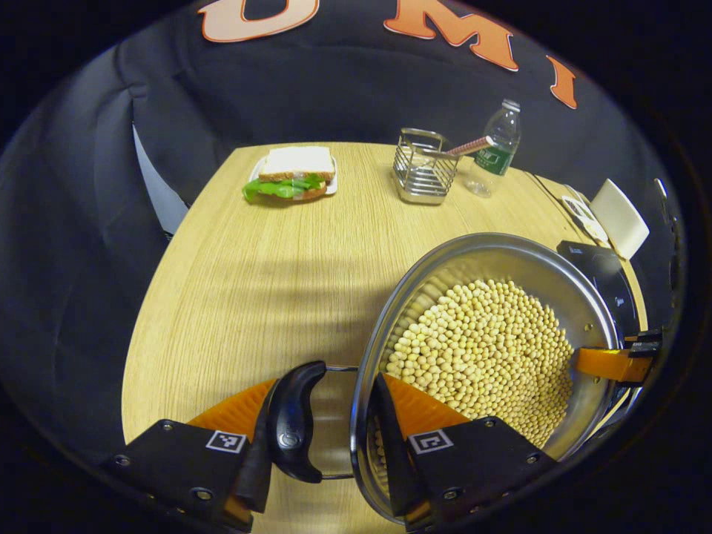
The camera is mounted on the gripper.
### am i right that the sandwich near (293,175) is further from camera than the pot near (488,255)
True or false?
True

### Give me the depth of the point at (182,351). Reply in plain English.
Its depth is about 6.2 in.

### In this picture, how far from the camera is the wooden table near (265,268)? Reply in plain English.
Around 8.9 in.

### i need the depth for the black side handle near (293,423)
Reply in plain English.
Approximately 3.2 in.

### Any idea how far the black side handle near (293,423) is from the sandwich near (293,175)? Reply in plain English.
Around 11.4 in.

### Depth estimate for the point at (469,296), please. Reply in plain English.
8.1 in, roughly.

